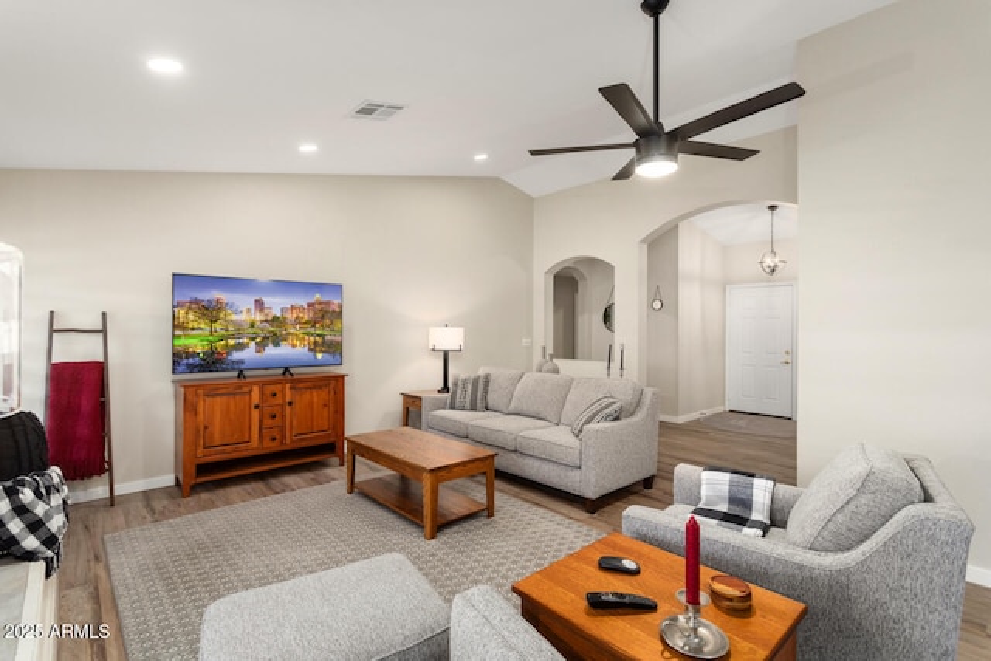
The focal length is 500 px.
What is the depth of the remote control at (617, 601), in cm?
142.0
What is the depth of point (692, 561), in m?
1.25
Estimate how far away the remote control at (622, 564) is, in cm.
164.6
